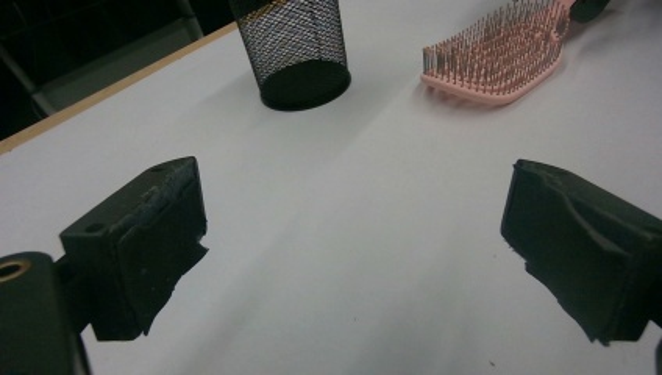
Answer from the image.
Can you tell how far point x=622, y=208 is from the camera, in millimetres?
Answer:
65
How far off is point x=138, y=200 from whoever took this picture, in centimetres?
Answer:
7.1
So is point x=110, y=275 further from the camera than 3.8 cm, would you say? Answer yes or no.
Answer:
yes
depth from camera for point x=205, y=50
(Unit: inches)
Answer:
17.1
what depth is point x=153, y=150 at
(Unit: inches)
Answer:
10.9
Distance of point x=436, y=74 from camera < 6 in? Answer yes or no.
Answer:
no
